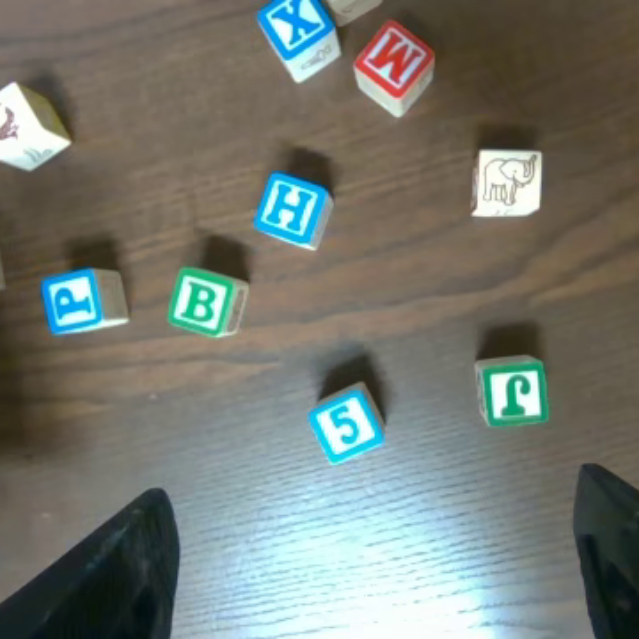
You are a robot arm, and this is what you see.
Which half of the picture (left or right) would you mask so that the green-lettered block at (x=208, y=300) stays visible?
a. left
b. right
Answer:
b. right
Annotating this image, I draw a line starting at the gripper and ending at the green-lettered block at (x=208, y=300). Does it head left or right?
a. left
b. right
Answer:
a. left
